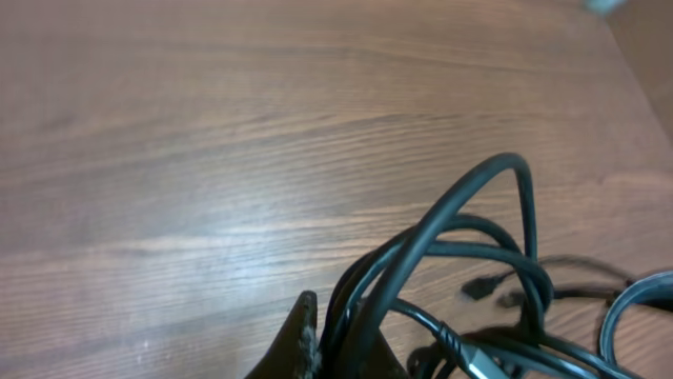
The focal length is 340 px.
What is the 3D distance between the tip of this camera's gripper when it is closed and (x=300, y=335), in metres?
0.028

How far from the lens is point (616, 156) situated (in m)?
0.579

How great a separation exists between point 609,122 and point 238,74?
640 millimetres

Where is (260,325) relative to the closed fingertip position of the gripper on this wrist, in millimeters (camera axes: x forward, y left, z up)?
(206, 67, -86)

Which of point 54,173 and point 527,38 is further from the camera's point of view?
point 527,38

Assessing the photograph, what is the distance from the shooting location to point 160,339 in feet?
0.894

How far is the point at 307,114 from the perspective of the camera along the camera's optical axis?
0.392 metres

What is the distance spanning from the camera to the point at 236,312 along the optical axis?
0.298 meters

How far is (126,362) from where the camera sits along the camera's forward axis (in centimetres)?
26.0

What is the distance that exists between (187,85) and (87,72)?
0.290 ft

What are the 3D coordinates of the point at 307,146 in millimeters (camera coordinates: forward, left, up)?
(378, 33, 48)

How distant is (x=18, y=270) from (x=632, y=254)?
2.390ft

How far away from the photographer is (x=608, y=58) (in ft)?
2.250

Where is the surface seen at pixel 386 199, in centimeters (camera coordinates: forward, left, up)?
(39.0, -5.6, -1.1)

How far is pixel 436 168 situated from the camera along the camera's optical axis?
0.431 metres

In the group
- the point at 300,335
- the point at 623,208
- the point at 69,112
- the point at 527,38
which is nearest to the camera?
the point at 300,335

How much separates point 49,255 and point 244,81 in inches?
9.40

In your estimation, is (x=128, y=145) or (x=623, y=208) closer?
(x=128, y=145)

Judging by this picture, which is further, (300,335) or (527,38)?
(527,38)

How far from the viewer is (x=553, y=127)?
54.5 cm

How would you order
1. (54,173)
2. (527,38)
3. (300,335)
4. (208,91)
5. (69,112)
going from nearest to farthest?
(300,335) → (54,173) → (69,112) → (208,91) → (527,38)

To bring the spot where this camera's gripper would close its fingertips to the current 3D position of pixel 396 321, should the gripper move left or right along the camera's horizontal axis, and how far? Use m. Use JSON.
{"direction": "right", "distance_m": 0.061}

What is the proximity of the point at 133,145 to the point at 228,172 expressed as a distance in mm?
88

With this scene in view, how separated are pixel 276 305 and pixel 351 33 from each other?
0.358m

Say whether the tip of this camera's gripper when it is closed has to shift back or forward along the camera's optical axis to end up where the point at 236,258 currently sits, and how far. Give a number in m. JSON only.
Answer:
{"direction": "forward", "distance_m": 0.218}

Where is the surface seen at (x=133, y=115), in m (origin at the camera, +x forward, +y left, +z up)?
(0.324, 0.196, 0.071)

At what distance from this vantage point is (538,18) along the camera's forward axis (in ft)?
2.114
